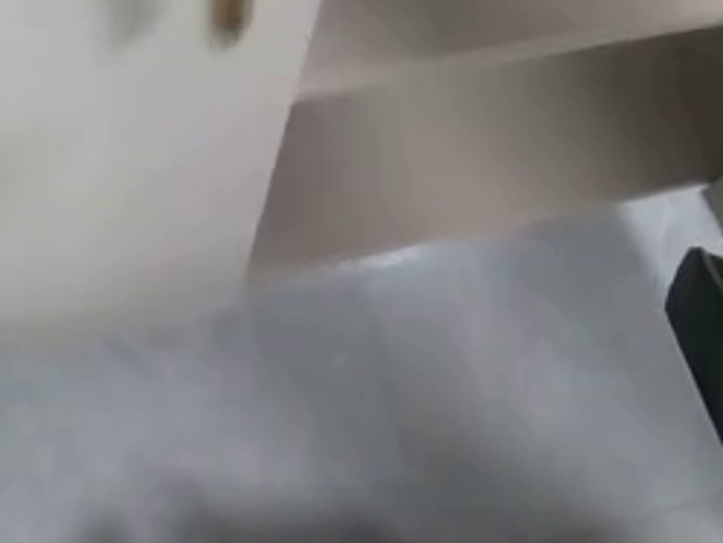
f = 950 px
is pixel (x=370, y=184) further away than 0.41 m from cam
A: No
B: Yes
B
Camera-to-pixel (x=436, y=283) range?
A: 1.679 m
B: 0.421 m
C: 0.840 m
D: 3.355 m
C
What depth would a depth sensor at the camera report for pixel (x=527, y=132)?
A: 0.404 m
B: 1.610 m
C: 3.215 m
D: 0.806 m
D
